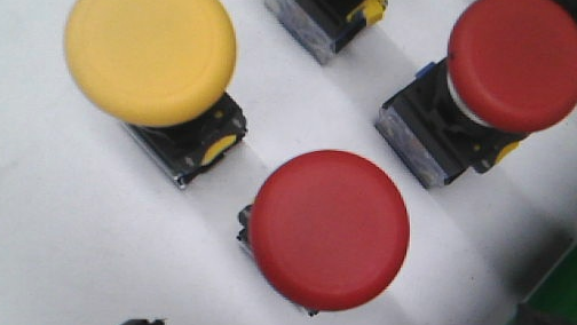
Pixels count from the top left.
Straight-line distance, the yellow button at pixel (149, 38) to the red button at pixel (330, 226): 2.3 inches.
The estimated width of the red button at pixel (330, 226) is 1.5 inches.
